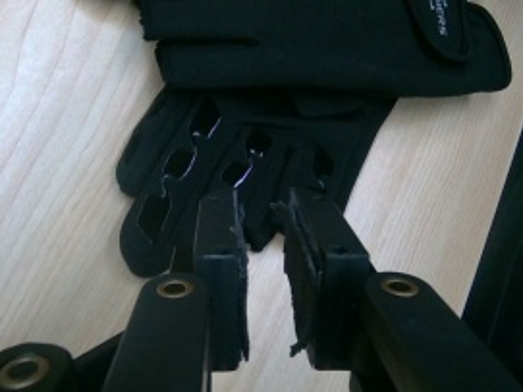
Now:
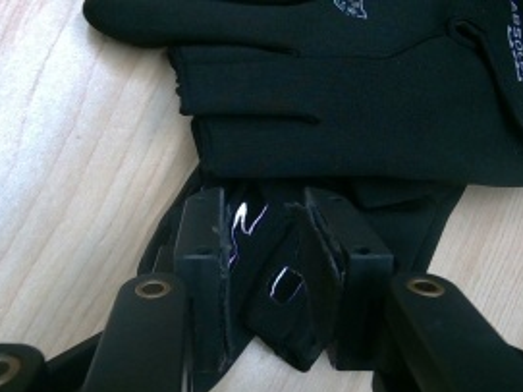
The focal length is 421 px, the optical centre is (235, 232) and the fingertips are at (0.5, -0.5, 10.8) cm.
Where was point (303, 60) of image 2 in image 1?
out of view
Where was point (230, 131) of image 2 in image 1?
[186, 53]
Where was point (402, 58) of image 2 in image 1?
out of view
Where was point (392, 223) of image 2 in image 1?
[329, 129]
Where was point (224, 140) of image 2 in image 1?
[181, 61]
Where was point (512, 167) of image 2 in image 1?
[427, 79]
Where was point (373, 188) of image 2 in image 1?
[308, 99]
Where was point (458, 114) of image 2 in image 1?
[377, 35]
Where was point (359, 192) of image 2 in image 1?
[299, 104]
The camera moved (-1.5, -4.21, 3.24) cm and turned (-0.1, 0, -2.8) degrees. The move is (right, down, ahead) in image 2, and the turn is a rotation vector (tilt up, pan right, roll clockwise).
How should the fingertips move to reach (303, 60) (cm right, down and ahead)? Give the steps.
In image 1: out of view, so can't triangulate
Depth by eye: about 14.7 cm
Right of the camera = (x - centre x) * depth / focal length = (303 - 235) * 14.7 / 421 = 2.4 cm
Down from the camera = (y - centre y) * depth / focal length = (60 - 232) * 14.7 / 421 = -6.0 cm
From the fingertips = (right, down, depth) - fingertips = (2.4, -6.0, 14.7) - (0.5, -0.5, 10.8) = (1.9, -5.5, 3.9) cm
Between the fingers? no
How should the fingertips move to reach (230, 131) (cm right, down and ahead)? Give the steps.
In image 1: (186, 53)
Lens distortion: small
With the camera's turn undone = (186, 53) rotated by (0.1, 0, 2.8) degrees = (195, 50)
Shift in y = 50 - 131 = -81 px
Pixels from centre = 50 - 232 = -182 px
Depth = (focal length * move down - pixels from centre * move ahead) / shift = (421 * (-4.21) - (-182) * 3.24) / (-81) = (-1772.41 - (-589.68)) / (-81) = -1182.73 / (-81) = 14.6 cm
Right of the camera = (x - centre x) * depth / focal length = (230 - 235) * 14.6 / 421 = -0.2 cm
Down from the camera = (y - centre y) * depth / focal length = (131 - 232) * 14.6 / 421 = -3.5 cm
From the fingertips = (right, down, depth) - fingertips = (-0.2, -3.5, 14.6) - (0.5, -0.5, 10.8) = (-0.7, -3.0, 3.8) cm
Between the fingers? no
